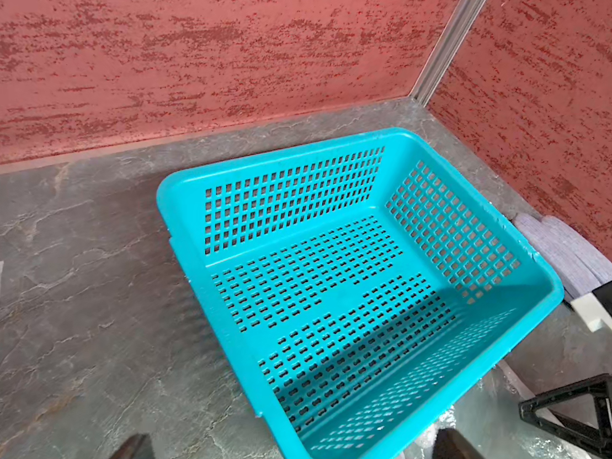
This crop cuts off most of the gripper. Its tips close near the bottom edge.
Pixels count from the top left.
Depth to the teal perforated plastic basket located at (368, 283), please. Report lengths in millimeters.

~450 mm

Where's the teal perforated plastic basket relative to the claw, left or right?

right

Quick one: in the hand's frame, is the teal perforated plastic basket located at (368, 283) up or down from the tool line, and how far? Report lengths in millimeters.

161 mm down

